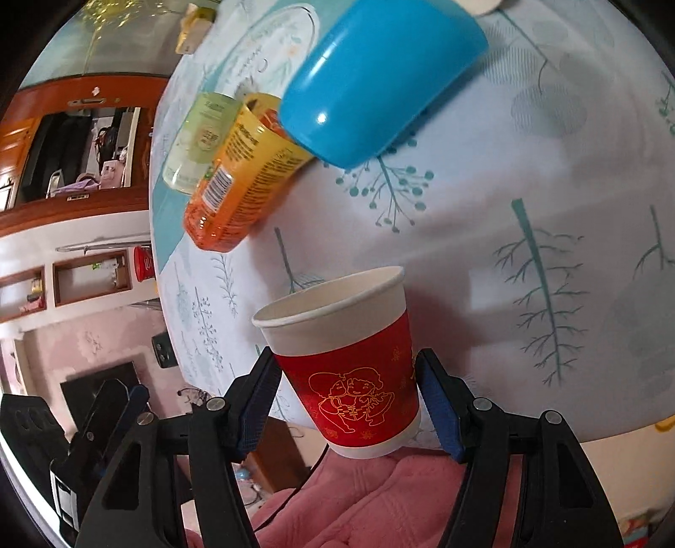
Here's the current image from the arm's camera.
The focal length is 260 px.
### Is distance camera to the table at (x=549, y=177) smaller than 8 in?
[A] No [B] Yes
B

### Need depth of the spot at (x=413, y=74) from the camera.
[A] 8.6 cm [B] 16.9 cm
A

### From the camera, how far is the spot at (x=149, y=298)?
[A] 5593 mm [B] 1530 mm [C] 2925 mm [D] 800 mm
B

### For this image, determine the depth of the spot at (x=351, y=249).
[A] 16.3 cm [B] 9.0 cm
A

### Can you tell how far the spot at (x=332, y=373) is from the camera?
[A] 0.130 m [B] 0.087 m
B

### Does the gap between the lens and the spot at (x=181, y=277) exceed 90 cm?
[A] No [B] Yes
A

